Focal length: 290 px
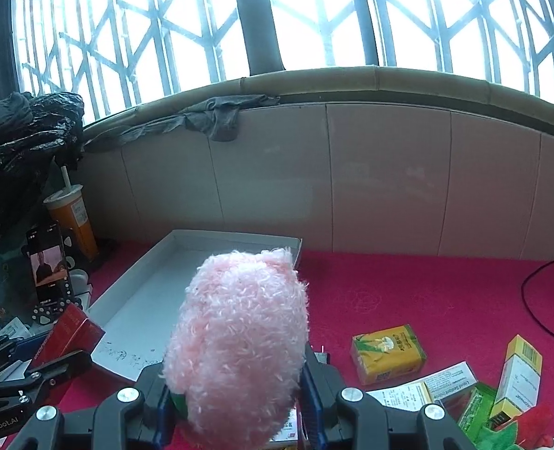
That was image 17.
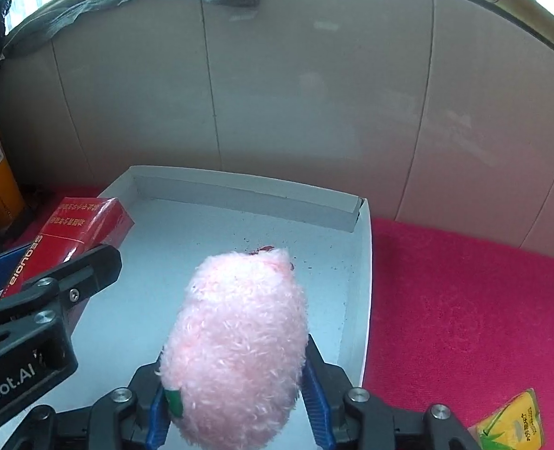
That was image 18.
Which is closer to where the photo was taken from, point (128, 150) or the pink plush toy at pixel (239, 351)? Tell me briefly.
The pink plush toy at pixel (239, 351), I think.

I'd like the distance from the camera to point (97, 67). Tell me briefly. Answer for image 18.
Roughly 24 cm.

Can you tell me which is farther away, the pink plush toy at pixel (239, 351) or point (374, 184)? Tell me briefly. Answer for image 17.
Point (374, 184) sits farther back.

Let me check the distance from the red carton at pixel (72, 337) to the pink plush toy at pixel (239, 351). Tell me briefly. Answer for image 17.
Straight line: 17 cm.

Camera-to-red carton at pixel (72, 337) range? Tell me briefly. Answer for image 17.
16 cm or so.

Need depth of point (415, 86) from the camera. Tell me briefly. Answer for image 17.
It's roughly 39 cm from the lens.

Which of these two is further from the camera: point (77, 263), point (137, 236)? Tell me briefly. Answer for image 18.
Point (137, 236) is the more distant one.

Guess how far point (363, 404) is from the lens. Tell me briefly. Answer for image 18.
It's about 6 cm away.

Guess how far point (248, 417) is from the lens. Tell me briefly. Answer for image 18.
I'd say 6 cm.

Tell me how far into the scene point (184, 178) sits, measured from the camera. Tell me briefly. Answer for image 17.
Point (184, 178) sits about 50 cm away.

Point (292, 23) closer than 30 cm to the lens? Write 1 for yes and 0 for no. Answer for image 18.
1

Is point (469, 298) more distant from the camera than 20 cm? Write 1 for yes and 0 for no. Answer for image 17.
1

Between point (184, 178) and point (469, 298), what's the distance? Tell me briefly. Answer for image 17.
52 cm or so.

